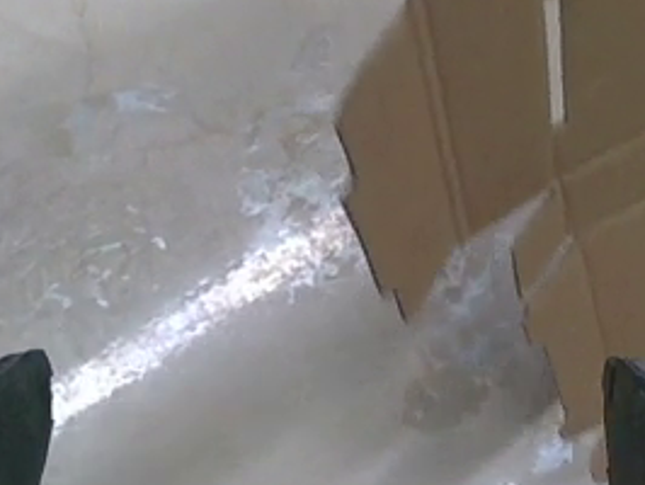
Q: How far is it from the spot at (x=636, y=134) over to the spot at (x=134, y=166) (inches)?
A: 7.7
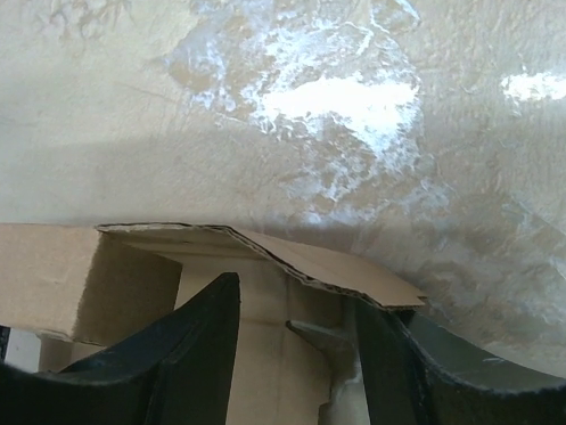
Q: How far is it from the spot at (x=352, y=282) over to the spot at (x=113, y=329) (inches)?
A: 2.7
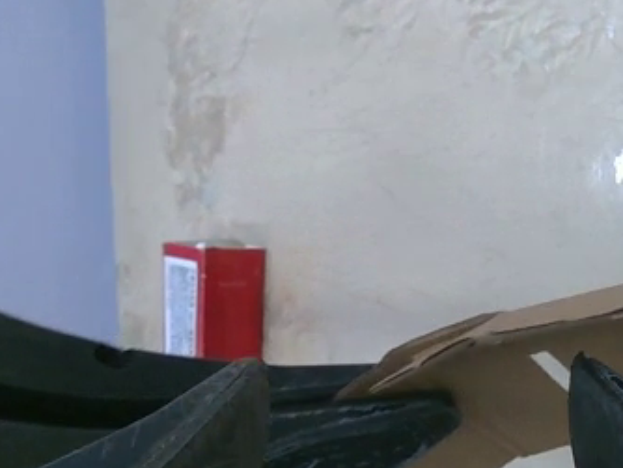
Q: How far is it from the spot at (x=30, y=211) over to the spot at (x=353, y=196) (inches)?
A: 13.7
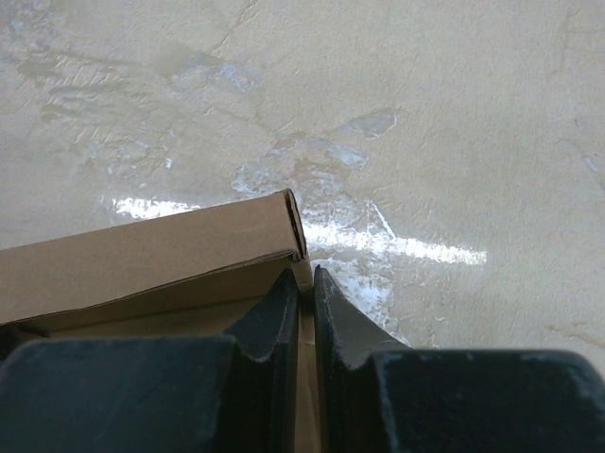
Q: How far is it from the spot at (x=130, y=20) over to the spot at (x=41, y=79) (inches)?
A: 2.2
